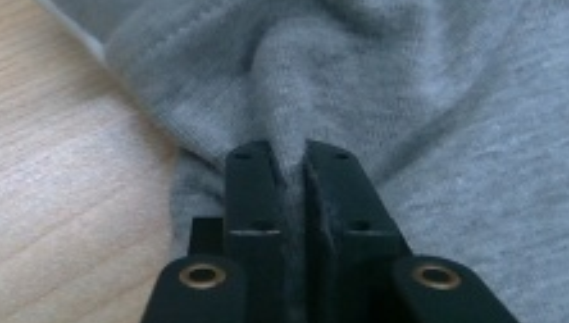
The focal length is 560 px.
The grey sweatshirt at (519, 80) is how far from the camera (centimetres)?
12.1 cm
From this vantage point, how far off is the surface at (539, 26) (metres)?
0.129 m
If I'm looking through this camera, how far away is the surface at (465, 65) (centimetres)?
11.6 cm
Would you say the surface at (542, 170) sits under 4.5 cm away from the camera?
no
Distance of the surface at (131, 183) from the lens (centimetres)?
11.7 cm
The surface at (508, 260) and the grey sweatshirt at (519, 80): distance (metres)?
0.040 m
